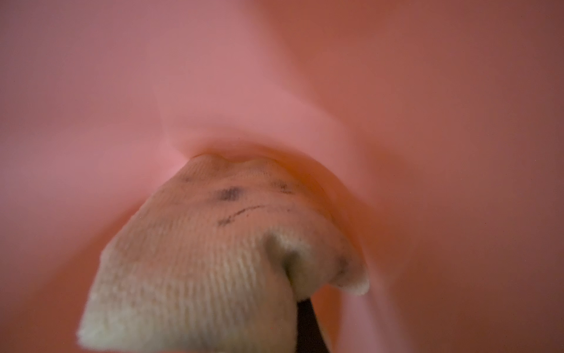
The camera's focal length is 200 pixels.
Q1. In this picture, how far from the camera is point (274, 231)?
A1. 3.1in

